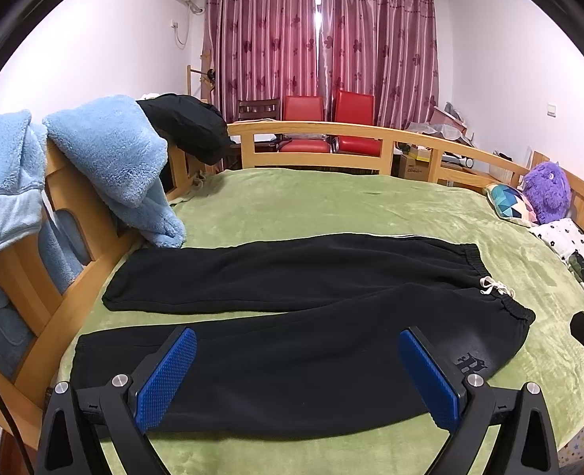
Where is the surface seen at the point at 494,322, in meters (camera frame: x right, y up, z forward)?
(0.426, -0.165, 0.358)

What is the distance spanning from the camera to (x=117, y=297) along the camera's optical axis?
1.399 ft

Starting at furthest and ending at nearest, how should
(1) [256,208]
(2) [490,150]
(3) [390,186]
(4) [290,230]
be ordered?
(2) [490,150] > (3) [390,186] > (1) [256,208] > (4) [290,230]

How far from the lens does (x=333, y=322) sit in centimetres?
37.2

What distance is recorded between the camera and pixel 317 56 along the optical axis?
1838mm

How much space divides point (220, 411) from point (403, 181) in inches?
44.46

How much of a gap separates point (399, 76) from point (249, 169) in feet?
6.470

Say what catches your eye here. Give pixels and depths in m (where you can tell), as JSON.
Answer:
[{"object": "green bedspread", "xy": [321, 197], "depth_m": 0.887}, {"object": "black garment", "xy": [191, 122], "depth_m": 0.680}, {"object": "wooden bed rail", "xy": [341, 136]}]

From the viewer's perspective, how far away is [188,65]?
1602mm

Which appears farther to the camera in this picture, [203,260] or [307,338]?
[203,260]

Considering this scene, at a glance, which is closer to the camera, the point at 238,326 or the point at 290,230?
the point at 238,326

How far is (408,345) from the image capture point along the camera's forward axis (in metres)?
0.098

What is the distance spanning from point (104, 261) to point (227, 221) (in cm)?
38.9

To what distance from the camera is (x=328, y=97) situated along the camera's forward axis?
2.013 metres

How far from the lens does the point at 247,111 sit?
211.3cm

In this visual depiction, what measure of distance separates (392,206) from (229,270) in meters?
0.629

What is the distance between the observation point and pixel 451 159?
1816 mm

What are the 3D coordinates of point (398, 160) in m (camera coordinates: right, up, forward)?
(0.894, 0.668, 1.866)
